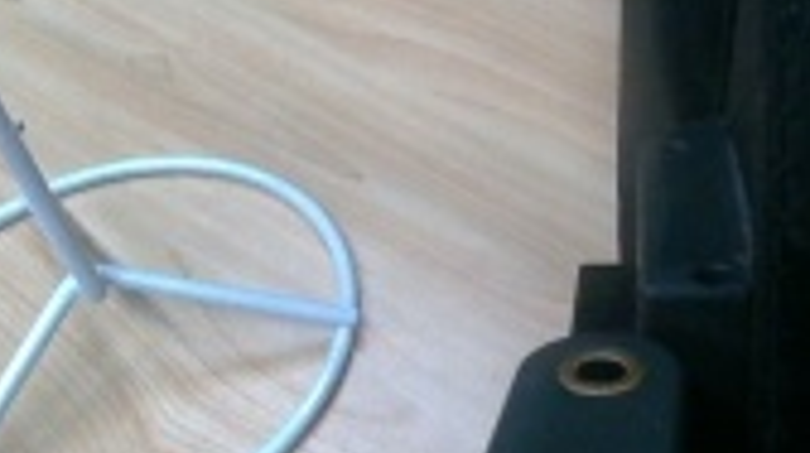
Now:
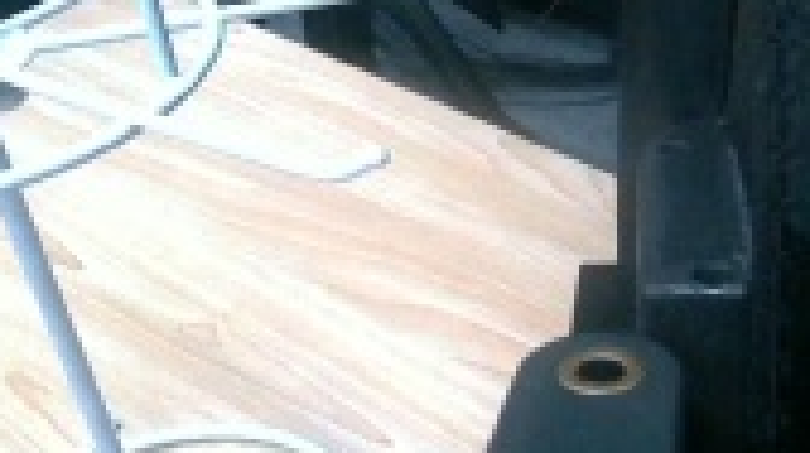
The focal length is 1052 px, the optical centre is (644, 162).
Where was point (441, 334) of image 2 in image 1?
[417, 67]
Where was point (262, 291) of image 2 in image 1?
[220, 23]
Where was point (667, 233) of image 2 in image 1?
on the gripper
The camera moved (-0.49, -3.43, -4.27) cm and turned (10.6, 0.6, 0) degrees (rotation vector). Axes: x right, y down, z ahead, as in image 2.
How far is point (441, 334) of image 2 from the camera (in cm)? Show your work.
In image 1: (417, 67)
Lens distortion: small
Without the rotation = (417, 67) rotated by (-10.6, -0.6, 0) degrees = (405, 262)
Shift in y = 262 - 334 = -72 px
Pixels from centre = 262 - 162 = 100 px
Depth = (focal length × move down - pixels from centre × move ahead) / shift = (1052 × (-3.43) - 100 × (-4.27)) / (-72) = (-3608.36 - (-427)) / (-72) = -3181.36 / (-72) = 44.2 cm
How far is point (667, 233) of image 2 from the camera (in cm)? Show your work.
In image 1: it moves with the camera, so can't triangulate
Depth by eye ≈ 8.8 cm
